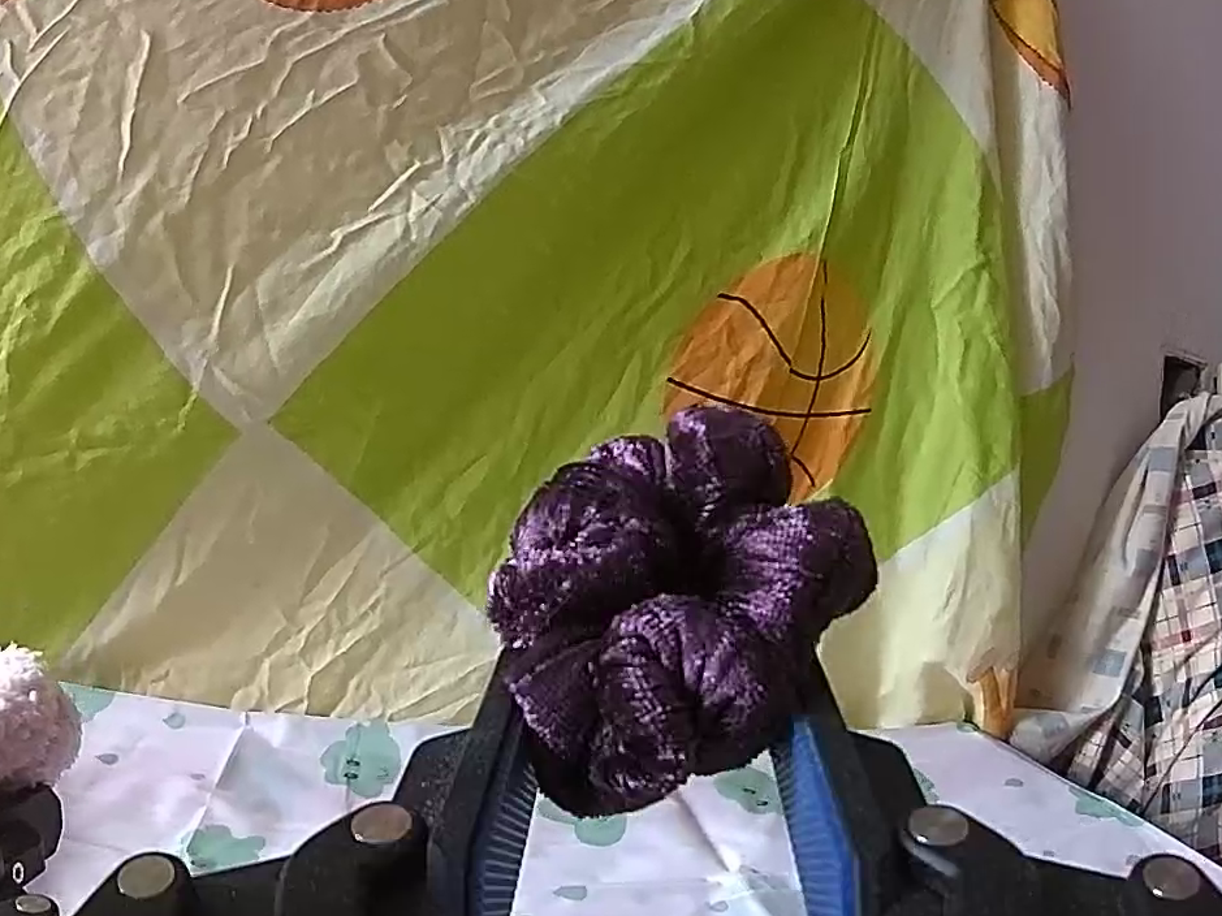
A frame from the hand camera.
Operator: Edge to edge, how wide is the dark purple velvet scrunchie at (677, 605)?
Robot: 0.055 m
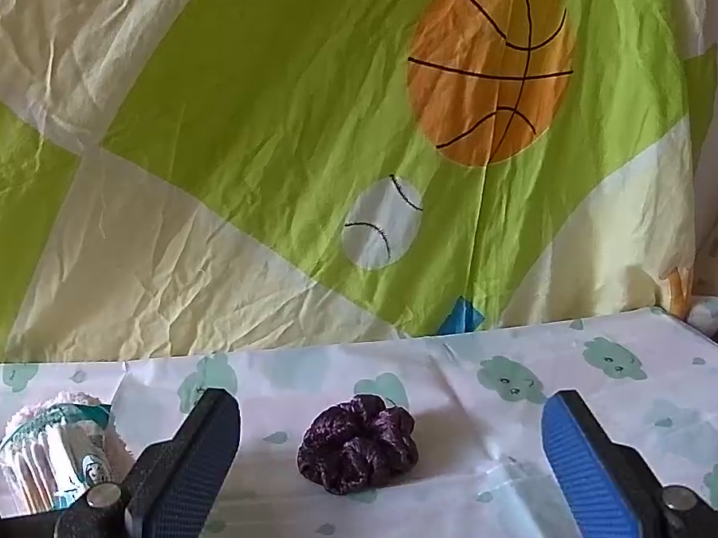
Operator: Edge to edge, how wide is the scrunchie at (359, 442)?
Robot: 0.065 m
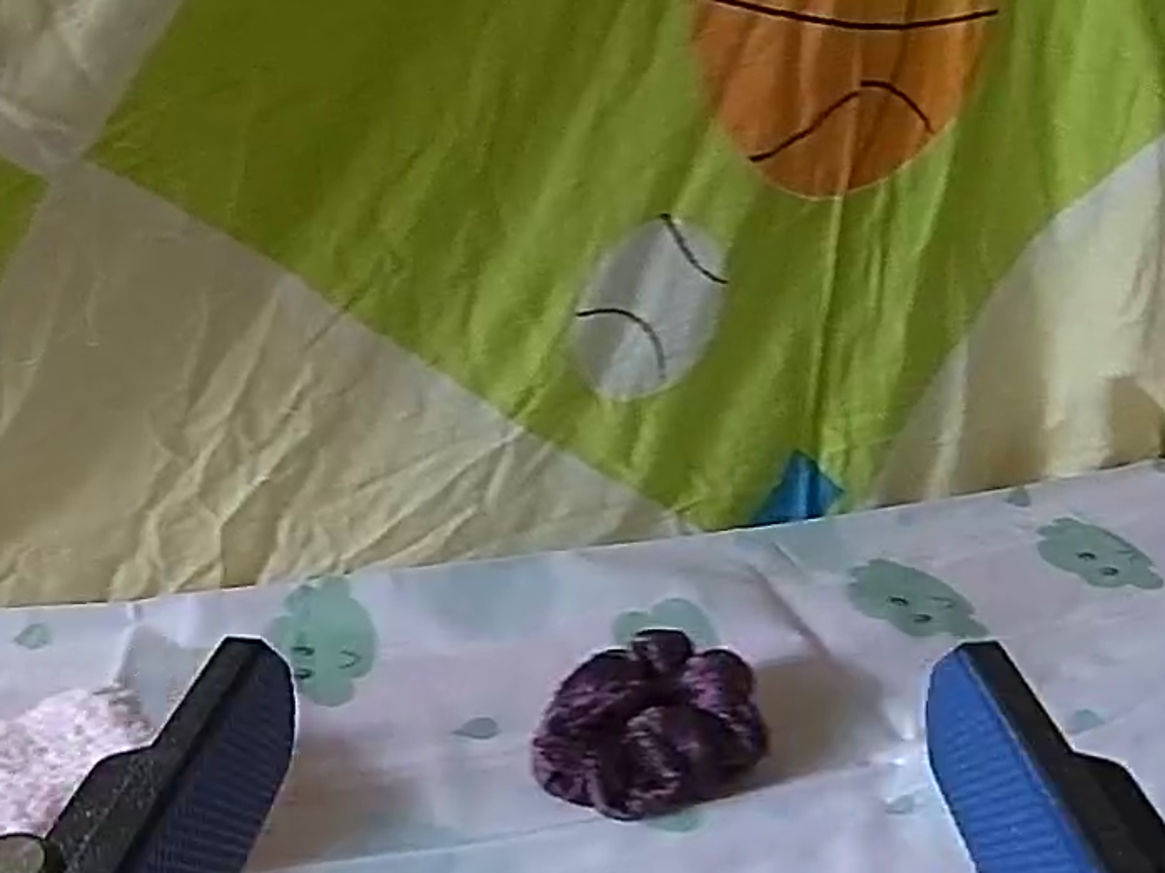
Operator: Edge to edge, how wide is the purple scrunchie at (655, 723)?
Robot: 0.066 m
